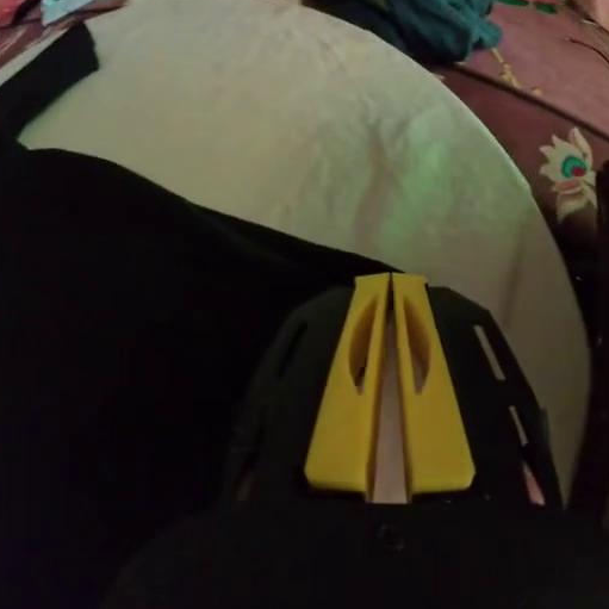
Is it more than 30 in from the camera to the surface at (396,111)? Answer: no
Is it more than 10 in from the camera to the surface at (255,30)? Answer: yes
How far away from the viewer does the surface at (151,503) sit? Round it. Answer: 8 in
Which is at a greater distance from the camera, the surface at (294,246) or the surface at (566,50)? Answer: the surface at (566,50)
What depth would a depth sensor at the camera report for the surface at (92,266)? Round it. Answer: 10 in
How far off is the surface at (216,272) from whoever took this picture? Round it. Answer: 10 in
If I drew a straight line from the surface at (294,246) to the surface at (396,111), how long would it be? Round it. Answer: 7 in
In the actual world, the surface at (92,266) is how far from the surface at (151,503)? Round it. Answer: 7 in
